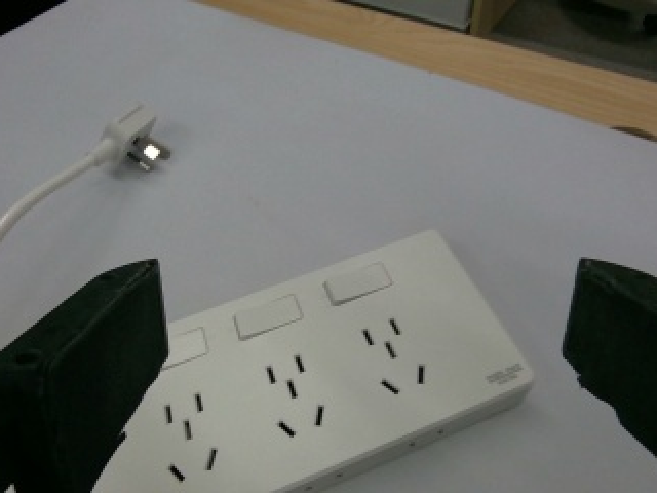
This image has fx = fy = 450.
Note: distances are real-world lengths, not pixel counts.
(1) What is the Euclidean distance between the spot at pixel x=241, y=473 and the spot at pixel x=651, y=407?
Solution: 13.8 cm.
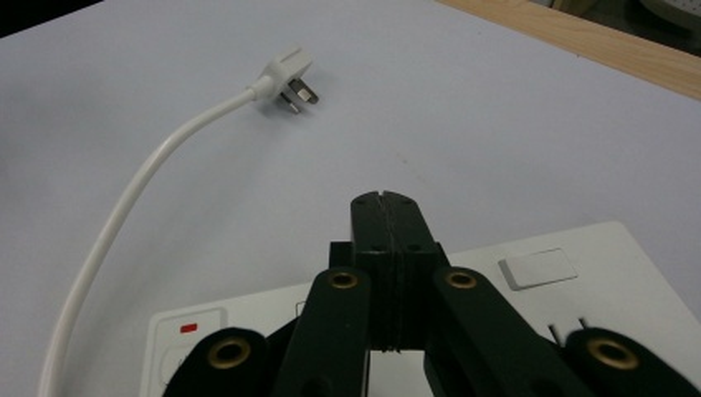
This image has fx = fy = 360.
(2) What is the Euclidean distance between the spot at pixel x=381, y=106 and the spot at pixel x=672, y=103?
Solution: 19.6 cm.
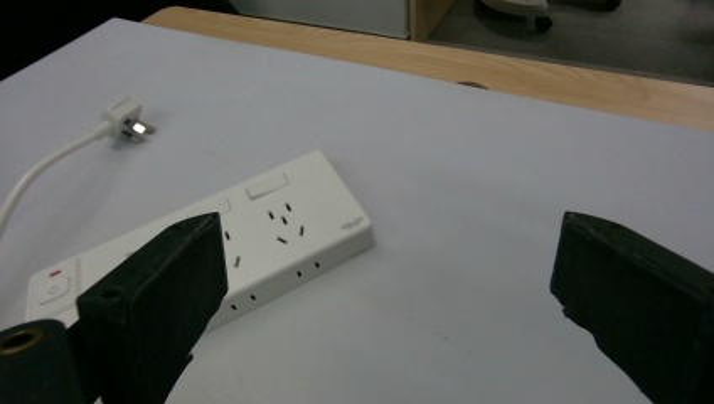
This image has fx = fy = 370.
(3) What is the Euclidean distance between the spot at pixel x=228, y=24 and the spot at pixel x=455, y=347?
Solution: 55.0 cm.
